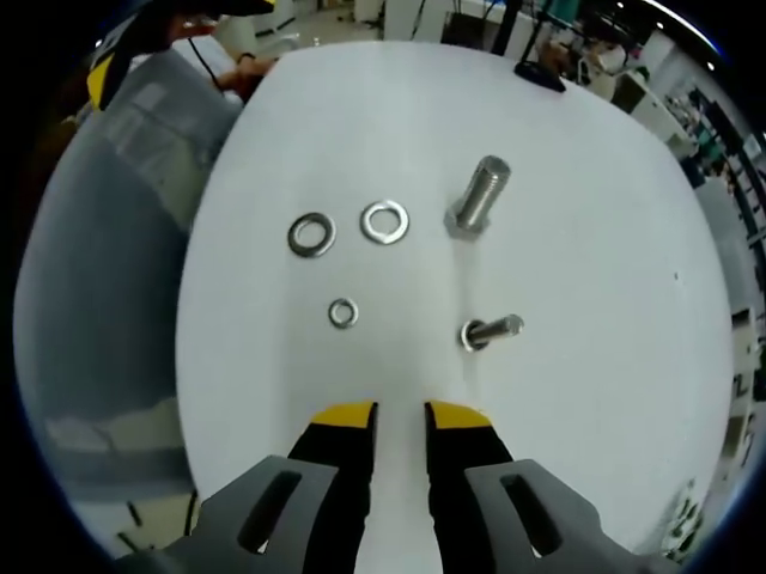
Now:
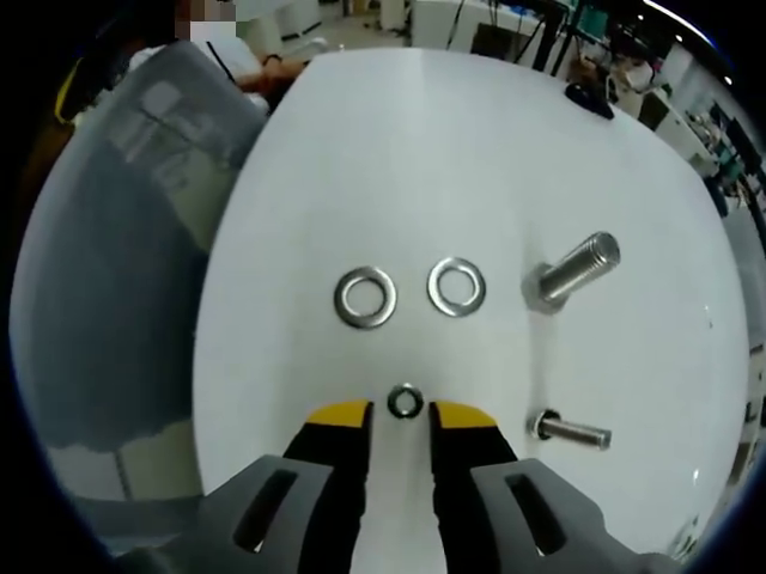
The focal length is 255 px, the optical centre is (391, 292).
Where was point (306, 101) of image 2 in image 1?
[273, 94]
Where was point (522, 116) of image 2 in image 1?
[462, 92]
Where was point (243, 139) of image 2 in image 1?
[220, 129]
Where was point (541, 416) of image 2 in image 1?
[466, 327]
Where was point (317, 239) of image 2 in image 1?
[277, 197]
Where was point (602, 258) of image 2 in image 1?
[494, 176]
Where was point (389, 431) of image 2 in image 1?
[330, 340]
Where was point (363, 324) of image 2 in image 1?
[309, 254]
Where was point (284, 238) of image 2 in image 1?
[252, 199]
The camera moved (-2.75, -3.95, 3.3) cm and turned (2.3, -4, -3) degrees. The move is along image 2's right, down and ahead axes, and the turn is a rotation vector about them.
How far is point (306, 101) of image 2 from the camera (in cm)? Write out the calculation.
Same point in image 1: (273, 94)
Lens distortion: too large to triangulate
Depth: about 21.9 cm
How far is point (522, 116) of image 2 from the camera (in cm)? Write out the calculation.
Same point in image 1: (462, 92)
Lens distortion: too large to triangulate
Depth: about 20.5 cm
